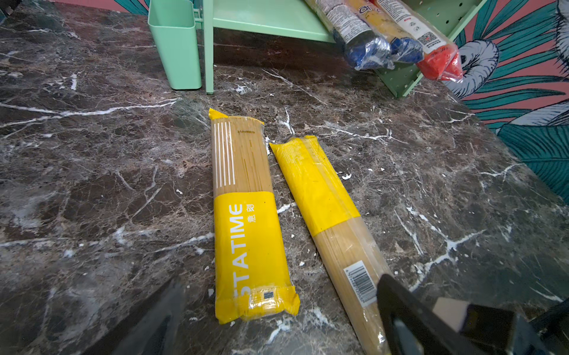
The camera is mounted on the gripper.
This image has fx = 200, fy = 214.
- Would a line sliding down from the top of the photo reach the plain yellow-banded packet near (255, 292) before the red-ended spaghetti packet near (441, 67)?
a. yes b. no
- b.
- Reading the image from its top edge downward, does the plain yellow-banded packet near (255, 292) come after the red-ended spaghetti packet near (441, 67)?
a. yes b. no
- a.
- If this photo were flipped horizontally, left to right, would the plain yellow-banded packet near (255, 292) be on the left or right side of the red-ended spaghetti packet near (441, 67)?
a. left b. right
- b.
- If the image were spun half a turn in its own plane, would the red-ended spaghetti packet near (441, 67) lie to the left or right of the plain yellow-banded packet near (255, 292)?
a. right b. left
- b.
